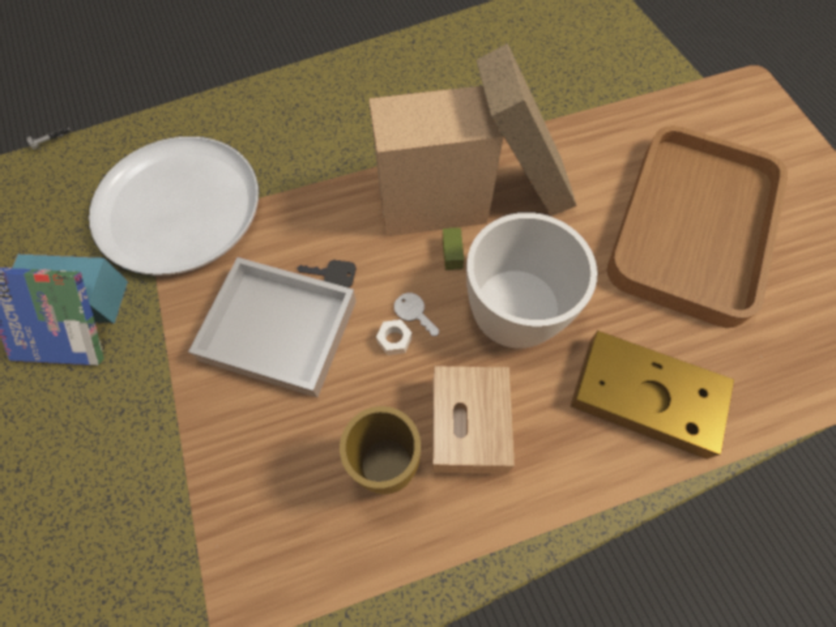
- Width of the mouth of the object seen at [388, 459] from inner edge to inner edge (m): 0.05
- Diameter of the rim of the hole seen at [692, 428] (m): 0.01
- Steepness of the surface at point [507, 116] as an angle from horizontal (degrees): 89
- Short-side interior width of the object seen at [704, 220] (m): 0.11
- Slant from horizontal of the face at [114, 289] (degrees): 90
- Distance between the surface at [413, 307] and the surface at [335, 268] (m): 0.08
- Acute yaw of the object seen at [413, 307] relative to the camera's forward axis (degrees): 33
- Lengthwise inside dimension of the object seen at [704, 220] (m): 0.18
